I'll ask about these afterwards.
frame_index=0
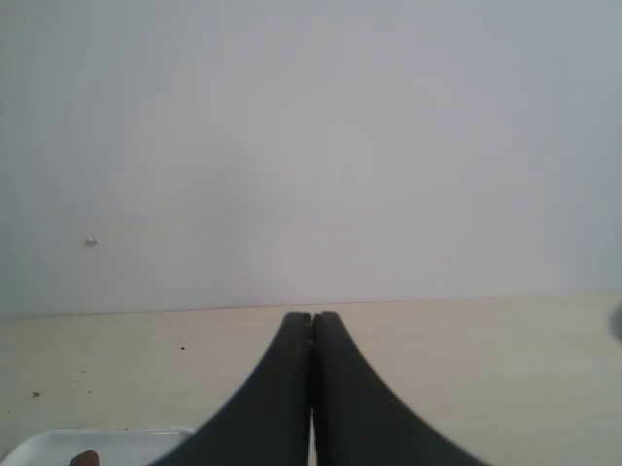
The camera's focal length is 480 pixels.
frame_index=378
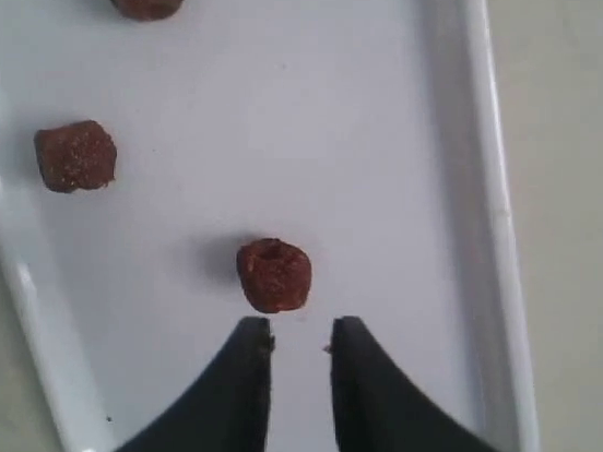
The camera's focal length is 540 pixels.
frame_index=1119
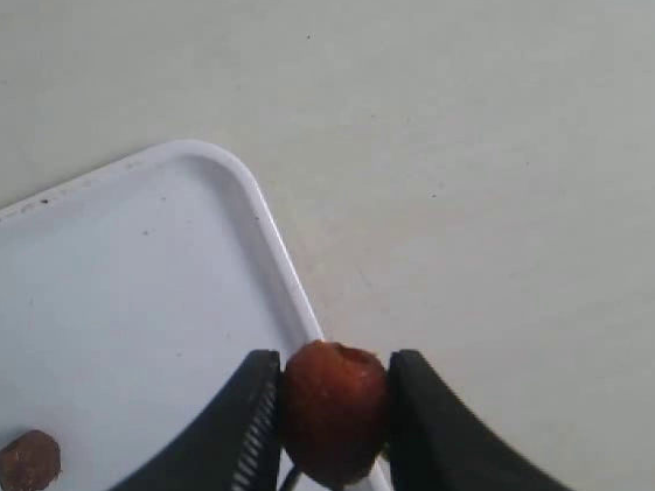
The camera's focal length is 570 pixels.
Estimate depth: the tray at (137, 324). About 25.9 cm
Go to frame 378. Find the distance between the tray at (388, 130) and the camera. About 17.8 cm
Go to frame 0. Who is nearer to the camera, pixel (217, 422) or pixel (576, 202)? Pixel (217, 422)
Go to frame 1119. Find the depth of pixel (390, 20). About 23.7 cm
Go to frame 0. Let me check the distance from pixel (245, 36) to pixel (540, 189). About 44.7 cm
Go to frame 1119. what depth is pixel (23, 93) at About 24.4 cm
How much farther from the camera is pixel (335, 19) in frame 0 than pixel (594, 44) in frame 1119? 36.4 cm
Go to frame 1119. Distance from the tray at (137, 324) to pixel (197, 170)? About 7.5 cm
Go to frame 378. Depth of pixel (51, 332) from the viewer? About 23.1 cm
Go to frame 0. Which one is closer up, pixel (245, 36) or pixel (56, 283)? Pixel (245, 36)
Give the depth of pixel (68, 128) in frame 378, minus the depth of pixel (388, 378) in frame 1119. 7.1 cm
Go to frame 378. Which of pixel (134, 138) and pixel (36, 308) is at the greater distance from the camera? Pixel (36, 308)
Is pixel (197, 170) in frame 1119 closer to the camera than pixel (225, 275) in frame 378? No
